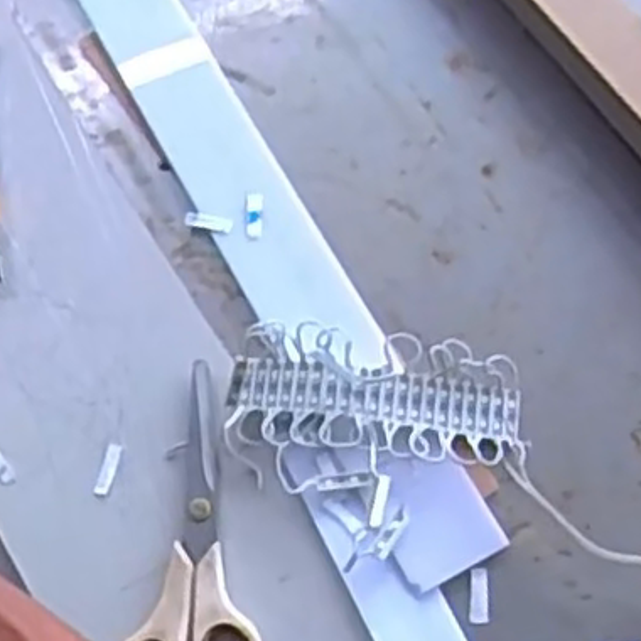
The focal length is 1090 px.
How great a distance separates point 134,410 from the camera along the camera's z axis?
1.774ft

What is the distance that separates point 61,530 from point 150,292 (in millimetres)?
129

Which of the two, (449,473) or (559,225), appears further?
(559,225)

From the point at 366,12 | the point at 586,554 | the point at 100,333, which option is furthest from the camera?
the point at 366,12

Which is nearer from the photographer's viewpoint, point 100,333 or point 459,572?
point 459,572

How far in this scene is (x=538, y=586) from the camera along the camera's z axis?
1.658 ft

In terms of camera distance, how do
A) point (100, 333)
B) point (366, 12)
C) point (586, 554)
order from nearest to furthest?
point (586, 554) < point (100, 333) < point (366, 12)

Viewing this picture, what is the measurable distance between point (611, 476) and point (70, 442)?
0.871 ft

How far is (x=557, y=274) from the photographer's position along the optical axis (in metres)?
0.563

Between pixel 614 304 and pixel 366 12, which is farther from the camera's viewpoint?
pixel 366 12

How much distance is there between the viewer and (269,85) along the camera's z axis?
61.4 cm

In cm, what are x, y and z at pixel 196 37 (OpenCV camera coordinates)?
(-6.9, -15.7, 62.0)

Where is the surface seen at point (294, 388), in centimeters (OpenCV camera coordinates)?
(-1.3, 3.3, 52.7)

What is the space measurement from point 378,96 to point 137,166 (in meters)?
0.138

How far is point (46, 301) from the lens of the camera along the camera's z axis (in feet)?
1.870

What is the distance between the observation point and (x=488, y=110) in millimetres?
601

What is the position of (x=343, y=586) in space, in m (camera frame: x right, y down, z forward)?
(0.011, 0.124, 0.504)

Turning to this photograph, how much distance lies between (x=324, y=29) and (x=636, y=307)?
23.7cm

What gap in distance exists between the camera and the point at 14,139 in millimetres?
604

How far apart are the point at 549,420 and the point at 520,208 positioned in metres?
0.118

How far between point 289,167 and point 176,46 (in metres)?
0.096

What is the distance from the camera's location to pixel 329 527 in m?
0.512

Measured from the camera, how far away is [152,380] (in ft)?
1.789
